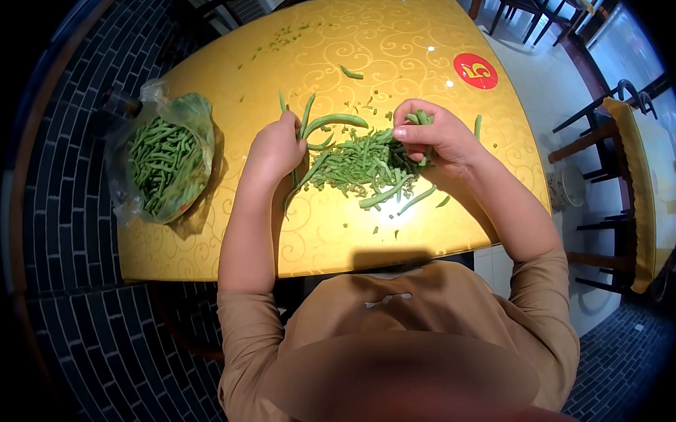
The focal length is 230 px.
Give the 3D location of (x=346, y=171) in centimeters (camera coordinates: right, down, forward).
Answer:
(1.3, -6.1, 35.0)

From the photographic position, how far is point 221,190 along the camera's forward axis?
408 mm

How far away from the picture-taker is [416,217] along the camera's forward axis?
331 mm

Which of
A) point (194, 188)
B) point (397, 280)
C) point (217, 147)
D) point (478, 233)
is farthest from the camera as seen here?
point (217, 147)

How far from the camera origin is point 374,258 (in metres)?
0.342

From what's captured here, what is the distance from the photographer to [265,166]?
0.937 ft

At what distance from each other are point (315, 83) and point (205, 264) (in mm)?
418

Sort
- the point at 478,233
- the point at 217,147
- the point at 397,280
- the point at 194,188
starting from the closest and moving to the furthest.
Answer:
the point at 397,280, the point at 478,233, the point at 194,188, the point at 217,147

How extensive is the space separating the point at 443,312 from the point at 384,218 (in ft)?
0.554

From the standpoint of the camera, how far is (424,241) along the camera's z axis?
1.075 ft

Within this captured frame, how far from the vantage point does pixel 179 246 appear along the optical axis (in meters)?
0.418

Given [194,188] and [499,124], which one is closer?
[499,124]

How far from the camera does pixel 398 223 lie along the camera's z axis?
0.336m

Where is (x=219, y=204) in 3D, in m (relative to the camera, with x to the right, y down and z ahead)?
(-0.234, -0.015, 0.408)

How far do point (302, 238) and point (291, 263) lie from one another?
4.7 cm

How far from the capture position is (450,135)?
8.65 inches

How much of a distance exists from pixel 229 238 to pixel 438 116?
318 mm

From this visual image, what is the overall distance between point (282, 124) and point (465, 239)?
0.324m

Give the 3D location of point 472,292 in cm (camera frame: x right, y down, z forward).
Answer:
(15.9, 9.6, 22.4)

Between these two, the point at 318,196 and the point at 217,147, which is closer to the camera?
the point at 318,196

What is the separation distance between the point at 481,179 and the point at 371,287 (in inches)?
7.72

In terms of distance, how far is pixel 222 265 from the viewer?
300 millimetres

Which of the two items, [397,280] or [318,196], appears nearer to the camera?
[397,280]
